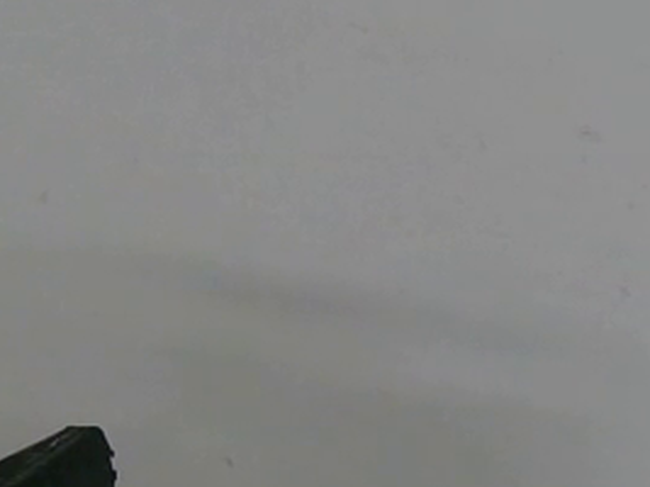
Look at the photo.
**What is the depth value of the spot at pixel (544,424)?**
About 8.7 inches

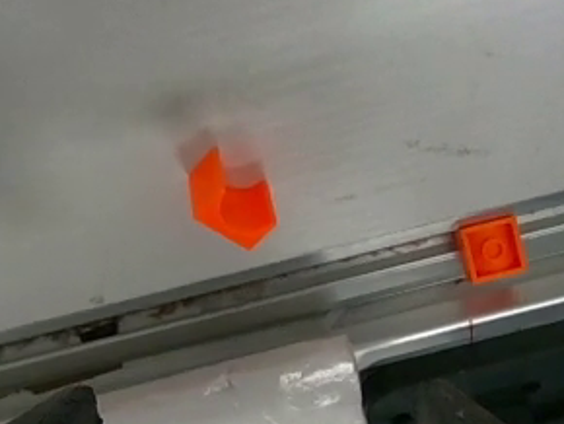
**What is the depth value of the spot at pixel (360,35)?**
About 6.2 inches

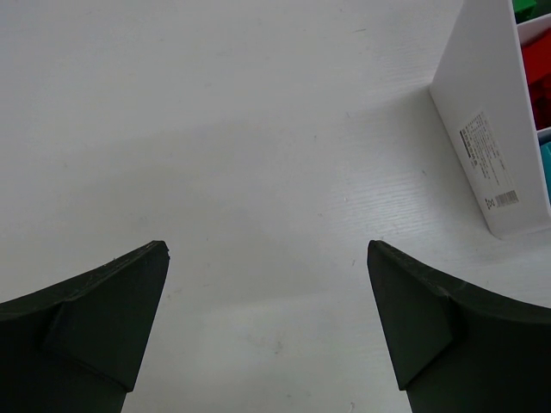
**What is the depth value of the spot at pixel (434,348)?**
About 3.4 inches

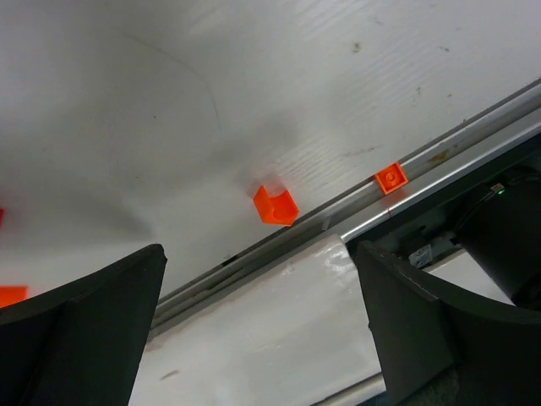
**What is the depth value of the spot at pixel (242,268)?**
About 8.7 inches

